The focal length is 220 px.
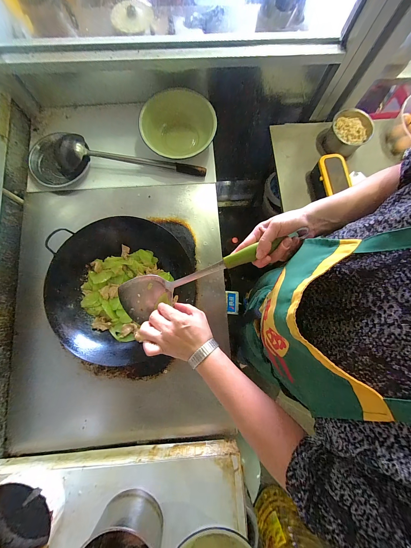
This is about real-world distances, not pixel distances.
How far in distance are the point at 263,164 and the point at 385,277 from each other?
1184 millimetres

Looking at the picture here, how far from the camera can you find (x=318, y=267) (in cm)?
26.2

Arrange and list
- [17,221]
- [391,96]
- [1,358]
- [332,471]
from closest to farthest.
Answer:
[332,471] < [1,358] < [17,221] < [391,96]

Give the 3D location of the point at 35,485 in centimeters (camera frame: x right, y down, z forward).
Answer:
(-36.2, 45.1, 46.0)

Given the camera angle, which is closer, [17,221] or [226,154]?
[17,221]

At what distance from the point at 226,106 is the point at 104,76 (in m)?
0.44

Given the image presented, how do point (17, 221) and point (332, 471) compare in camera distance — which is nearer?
point (332, 471)

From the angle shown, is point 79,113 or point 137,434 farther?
point 79,113

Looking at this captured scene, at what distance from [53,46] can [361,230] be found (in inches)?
37.52

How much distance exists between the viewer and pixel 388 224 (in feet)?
0.79

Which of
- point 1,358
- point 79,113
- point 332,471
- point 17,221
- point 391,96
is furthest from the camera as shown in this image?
point 391,96

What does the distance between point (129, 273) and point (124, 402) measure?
14.42 inches

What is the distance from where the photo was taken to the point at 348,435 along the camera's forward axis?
24.4 centimetres

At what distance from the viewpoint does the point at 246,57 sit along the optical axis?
0.64 meters

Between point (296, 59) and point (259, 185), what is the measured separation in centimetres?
73.9

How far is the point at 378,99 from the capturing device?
1071 millimetres

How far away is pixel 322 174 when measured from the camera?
702mm

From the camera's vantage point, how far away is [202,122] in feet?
2.50

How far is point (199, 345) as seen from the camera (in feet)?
1.22

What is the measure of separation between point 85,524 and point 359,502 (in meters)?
0.64

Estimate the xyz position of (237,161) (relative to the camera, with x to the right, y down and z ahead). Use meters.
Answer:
(0.176, -0.625, 1.199)

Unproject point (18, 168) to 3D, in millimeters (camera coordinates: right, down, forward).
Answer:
(-620, -350, 715)

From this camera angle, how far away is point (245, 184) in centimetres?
138.2
